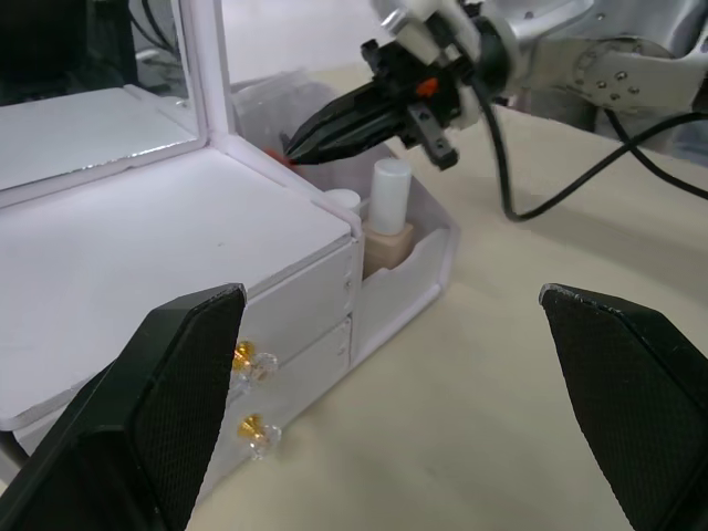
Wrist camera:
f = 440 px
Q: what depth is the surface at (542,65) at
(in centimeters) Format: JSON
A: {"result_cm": 26.8}
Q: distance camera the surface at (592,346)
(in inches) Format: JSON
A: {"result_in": 3.2}
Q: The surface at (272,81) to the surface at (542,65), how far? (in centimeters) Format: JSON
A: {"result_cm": 19.1}
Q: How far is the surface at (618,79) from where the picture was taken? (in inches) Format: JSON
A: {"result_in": 10.0}
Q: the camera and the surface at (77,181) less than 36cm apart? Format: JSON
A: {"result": true}
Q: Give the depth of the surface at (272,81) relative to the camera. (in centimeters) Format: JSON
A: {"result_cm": 33.1}
